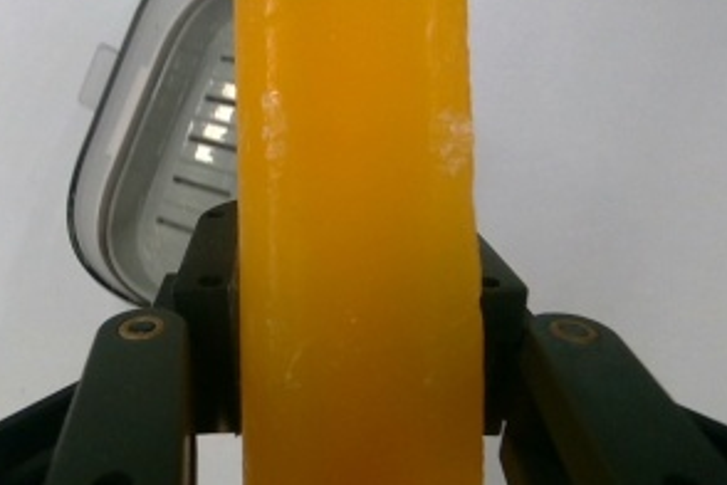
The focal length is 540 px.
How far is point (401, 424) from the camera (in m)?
0.073
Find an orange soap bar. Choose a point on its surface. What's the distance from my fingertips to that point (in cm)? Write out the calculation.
Where the fingertips would meet: at (339, 269), depth: about 11.2 cm
Orange soap bar: at (362, 382), depth: about 7.3 cm
Ahead = object depth - fingertip depth = 7.3 - 11.2 = -3.9 cm
Right of the fingertips: about 0.0 cm
Down from the fingertips: about 1.5 cm
Total distance = sqrt(ahead^2 + right^2 + down^2) = sqrt((-3.9)^2 + 0.0^2 + 1.5^2) = 4.2 cm
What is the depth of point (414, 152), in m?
0.074
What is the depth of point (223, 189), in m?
0.190
